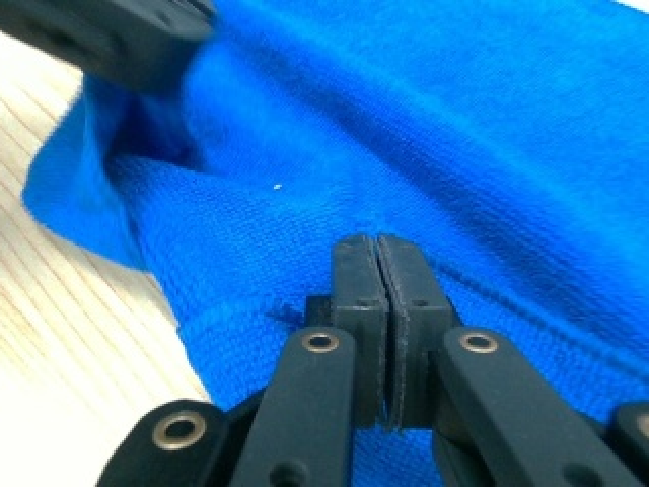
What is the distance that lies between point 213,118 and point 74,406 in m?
0.108

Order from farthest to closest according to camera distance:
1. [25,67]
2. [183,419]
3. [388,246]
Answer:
[25,67]
[388,246]
[183,419]

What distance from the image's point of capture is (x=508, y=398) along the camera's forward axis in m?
0.057

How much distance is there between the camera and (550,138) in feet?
0.525

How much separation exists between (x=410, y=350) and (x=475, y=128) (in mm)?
112

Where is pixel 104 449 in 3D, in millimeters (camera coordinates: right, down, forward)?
(-60, 56, 121)

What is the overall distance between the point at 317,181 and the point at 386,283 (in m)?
0.071

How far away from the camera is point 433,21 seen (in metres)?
0.193

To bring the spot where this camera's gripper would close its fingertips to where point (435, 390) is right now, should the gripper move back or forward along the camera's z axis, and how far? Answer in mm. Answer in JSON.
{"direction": "back", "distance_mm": 38}

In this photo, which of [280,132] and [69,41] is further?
[280,132]

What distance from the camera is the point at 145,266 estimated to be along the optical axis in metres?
0.127

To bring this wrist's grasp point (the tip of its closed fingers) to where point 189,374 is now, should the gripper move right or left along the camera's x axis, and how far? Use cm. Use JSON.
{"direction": "left", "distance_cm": 5.0}

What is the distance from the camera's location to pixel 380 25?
0.636 feet

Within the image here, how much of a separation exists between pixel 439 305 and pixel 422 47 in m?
0.146

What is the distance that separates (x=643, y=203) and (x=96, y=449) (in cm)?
17.6

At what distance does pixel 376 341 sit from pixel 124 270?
0.320 ft

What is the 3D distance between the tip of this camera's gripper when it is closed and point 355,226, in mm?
24

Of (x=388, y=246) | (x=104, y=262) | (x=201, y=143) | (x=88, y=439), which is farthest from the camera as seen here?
(x=201, y=143)

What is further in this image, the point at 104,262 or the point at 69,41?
the point at 104,262

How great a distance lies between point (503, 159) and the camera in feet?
0.457

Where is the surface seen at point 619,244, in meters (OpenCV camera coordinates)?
(0.078, 0.000, 0.113)

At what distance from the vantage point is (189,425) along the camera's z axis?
0.190 ft

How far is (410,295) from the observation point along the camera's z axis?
8.0 cm

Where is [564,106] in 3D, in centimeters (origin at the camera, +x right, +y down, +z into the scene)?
(9.3, -5.3, 16.7)

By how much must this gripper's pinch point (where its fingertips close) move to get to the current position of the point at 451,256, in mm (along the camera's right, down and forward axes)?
(25, -3, 14)

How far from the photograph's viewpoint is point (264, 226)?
0.129 m

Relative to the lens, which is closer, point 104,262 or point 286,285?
point 286,285
